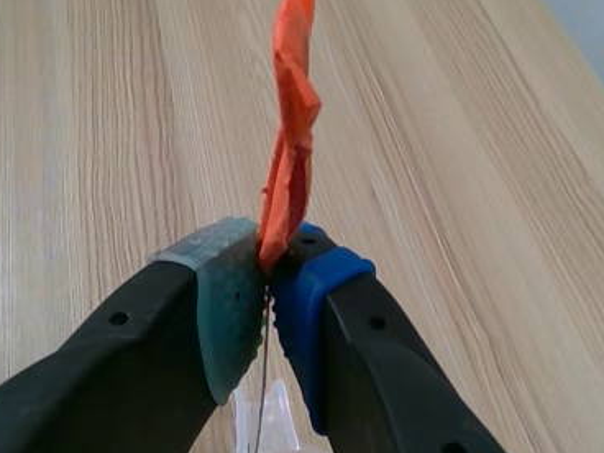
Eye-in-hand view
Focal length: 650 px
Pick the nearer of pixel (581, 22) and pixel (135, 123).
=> Pixel (135, 123).
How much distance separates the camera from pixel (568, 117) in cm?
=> Roughly 56.3 cm.
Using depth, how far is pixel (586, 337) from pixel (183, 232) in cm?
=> Roughly 29.9 cm.
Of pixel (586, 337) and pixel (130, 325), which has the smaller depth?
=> Pixel (130, 325).
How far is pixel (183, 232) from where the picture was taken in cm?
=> Roughly 47.8 cm.
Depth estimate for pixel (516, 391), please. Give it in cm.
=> Roughly 41.6 cm.
